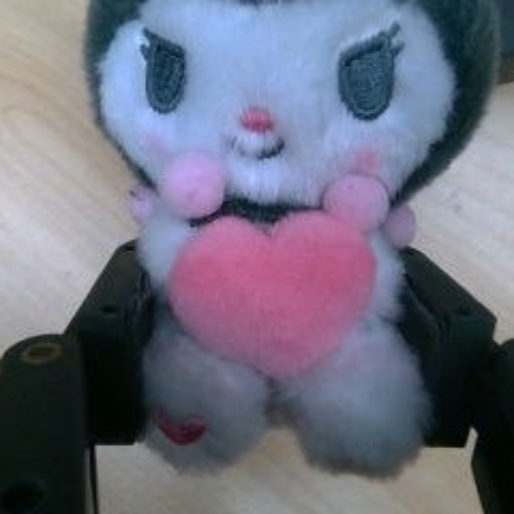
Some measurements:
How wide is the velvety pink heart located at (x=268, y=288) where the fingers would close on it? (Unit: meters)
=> My estimate is 0.027 m.
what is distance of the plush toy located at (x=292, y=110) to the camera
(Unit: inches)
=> The plush toy located at (x=292, y=110) sits about 2.6 in away.
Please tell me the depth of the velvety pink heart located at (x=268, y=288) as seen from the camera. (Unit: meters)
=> That's 0.066 m.
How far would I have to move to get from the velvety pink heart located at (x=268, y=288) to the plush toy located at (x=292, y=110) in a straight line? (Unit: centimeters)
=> Somewhere around 2.5 cm.
